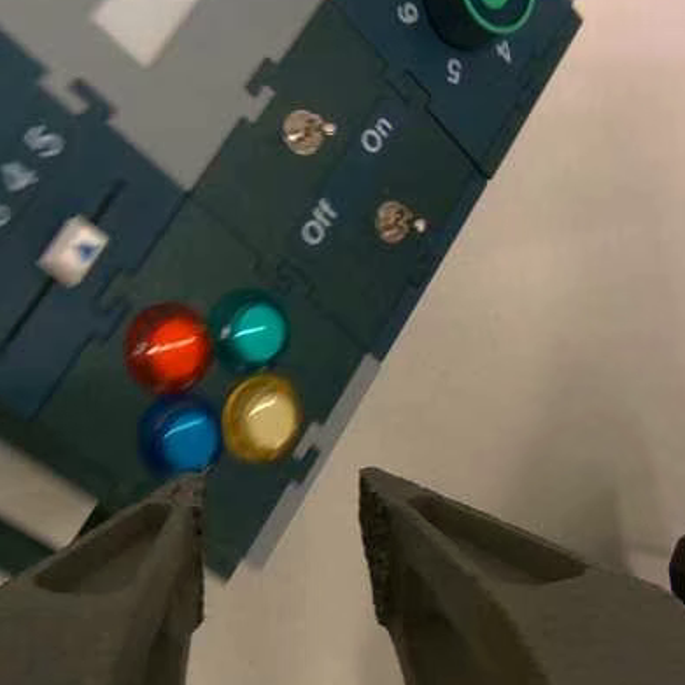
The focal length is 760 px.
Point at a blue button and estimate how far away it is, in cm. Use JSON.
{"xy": [181, 426], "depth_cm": 26.9}
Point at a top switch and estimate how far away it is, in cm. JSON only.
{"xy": [484, 11], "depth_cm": 30.1}
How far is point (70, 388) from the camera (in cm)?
25.9
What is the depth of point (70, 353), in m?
0.258
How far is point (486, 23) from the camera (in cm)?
30.2
